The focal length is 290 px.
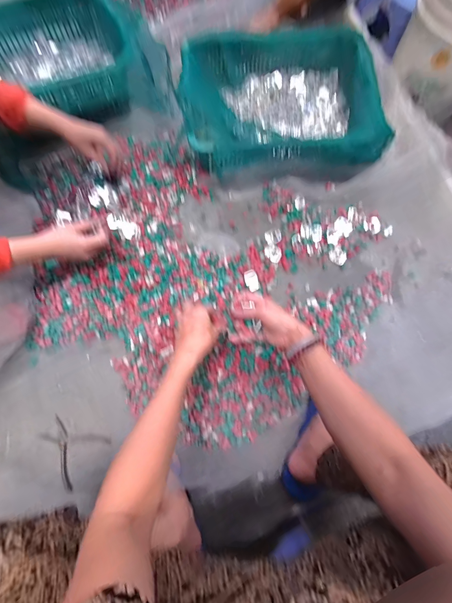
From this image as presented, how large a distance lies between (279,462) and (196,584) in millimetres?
266

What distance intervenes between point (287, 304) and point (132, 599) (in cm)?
56.2

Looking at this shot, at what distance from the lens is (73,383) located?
2.071ft

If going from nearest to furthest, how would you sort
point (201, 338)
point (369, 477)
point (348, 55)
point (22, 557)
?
point (22, 557), point (369, 477), point (201, 338), point (348, 55)

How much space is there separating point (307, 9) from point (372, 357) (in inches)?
42.60

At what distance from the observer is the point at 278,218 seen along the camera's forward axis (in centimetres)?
75.2

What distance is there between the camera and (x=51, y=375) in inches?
24.95

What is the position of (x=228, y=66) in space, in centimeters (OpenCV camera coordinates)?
(0.7, -65.6, 81.1)

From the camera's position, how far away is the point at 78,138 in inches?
23.94

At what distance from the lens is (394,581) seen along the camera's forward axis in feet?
1.085

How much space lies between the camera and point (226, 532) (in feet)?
1.712

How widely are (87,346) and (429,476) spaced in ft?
2.080

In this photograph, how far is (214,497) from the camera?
0.536 metres

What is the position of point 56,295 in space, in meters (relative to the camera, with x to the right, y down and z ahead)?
(-0.385, -0.015, 0.658)

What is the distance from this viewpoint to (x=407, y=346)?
0.674m

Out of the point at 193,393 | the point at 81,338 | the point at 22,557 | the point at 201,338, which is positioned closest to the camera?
the point at 22,557

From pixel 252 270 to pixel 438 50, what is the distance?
0.761 meters

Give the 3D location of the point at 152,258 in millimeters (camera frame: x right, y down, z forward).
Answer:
(-172, -101, 683)

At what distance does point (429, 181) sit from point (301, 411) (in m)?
0.712

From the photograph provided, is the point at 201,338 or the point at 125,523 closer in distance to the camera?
the point at 125,523

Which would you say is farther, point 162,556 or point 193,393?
point 193,393

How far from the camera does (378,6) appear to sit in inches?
37.68

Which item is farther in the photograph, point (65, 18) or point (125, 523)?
point (65, 18)
